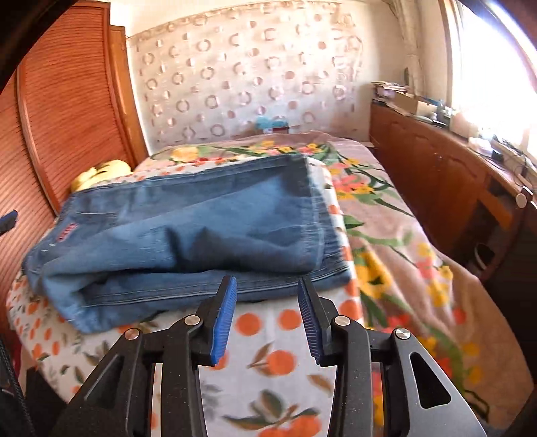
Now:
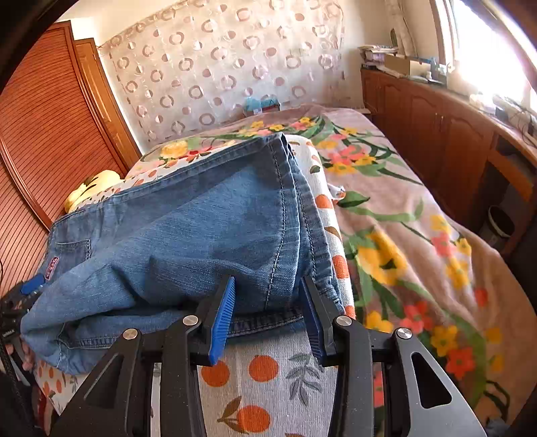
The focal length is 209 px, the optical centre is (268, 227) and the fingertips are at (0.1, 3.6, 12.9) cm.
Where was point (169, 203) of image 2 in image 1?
[204, 194]
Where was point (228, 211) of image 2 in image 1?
[261, 205]
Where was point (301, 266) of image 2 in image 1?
[320, 248]
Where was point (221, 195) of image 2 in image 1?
[254, 193]
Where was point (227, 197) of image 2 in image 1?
[259, 195]
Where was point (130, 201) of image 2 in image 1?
[165, 186]
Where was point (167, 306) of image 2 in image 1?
[208, 267]
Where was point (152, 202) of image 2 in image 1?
[188, 190]
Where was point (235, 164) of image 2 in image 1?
[265, 172]
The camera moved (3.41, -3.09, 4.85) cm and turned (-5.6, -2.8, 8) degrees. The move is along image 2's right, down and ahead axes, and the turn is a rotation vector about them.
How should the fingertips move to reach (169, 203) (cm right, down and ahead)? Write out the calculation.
Same point in image 1: (204, 194)
Lens distortion: too large to triangulate
Depth by eye ~ 23.6 cm
Right of the camera ~ -12.1 cm
Down from the camera ~ -3.0 cm
Offset = (right, down, depth) - fingertips = (-12.1, -3.0, 23.6) - (0.1, 3.6, 12.9) = (-12.2, -6.6, 10.7) cm
Between the fingers? no
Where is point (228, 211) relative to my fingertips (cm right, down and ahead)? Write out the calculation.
Same point in image 1: (261, 205)
Lens distortion: small
Without the rotation = (261, 205) rotated by (5.6, 2.8, -8) degrees = (267, 185)
Disparity in x = 267 - 228 = 39 px
Pixels from centre = 267 - 268 = -1 px
Depth = (focal length * move right - pixels from centre * move ahead) / disparity = (209 * 3.41 - (-1) * 4.85) / 39 = (712.69 - (-4.85)) / 39 = 717.54 / 39 = 18.4 cm
Right of the camera = (x - centre x) * depth / focal length = (228 - 268) * 18.4 / 209 = -3.5 cm
Down from the camera = (y - centre y) * depth / focal length = (211 - 227) * 18.4 / 209 = -1.4 cm
Offset = (right, down, depth) - fingertips = (-3.5, -1.4, 18.4) - (0.1, 3.6, 12.9) = (-3.6, -5.0, 5.5) cm
Between the fingers? no
